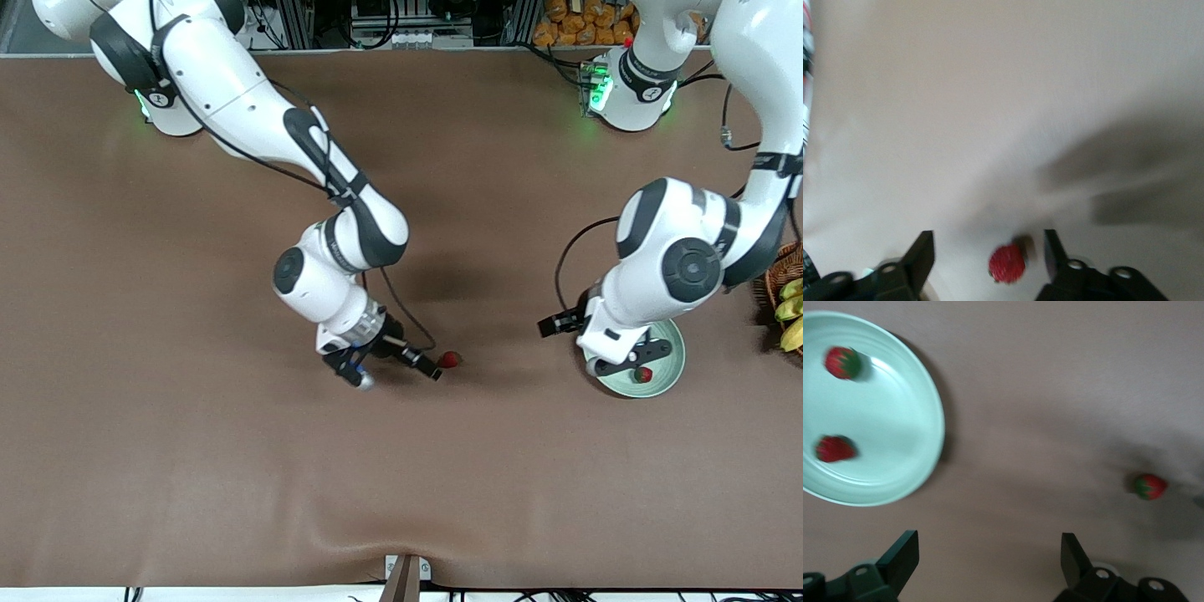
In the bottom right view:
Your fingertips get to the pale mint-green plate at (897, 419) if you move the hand 110 millimetres left, 91 millimetres up and 113 millimetres forward.
